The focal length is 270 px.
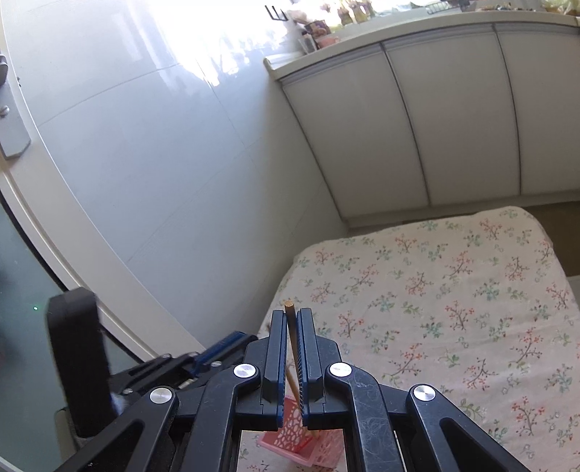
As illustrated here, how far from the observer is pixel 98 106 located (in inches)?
13.89

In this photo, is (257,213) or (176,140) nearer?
(176,140)

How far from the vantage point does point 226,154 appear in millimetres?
634

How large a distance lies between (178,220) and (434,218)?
36.95 inches

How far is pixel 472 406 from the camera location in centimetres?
24.9

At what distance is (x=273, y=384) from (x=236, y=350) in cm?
13.8

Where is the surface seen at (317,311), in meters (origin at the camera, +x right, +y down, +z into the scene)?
(0.053, 0.131, 0.523)

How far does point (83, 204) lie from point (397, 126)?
90.6 centimetres

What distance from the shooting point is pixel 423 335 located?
1.244ft

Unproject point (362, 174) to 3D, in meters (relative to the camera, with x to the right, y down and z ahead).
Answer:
(0.274, -0.269, 0.986)

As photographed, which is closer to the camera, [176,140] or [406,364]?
[406,364]

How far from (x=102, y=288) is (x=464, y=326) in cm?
51.4

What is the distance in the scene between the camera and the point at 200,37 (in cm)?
55.5

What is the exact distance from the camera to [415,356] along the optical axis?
14.09 inches

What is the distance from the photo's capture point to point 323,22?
40.99 inches

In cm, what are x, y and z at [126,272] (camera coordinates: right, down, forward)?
(-20.8, 3.5, 29.6)

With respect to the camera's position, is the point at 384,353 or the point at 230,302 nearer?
the point at 384,353

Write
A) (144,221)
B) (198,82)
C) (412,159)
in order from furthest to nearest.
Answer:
(412,159)
(198,82)
(144,221)

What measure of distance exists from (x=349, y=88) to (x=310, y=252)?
1.871ft

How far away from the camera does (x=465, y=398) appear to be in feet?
0.859

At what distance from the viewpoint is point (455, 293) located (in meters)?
0.402

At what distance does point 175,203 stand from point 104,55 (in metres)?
0.366

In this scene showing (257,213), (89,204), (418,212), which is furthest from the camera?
(418,212)
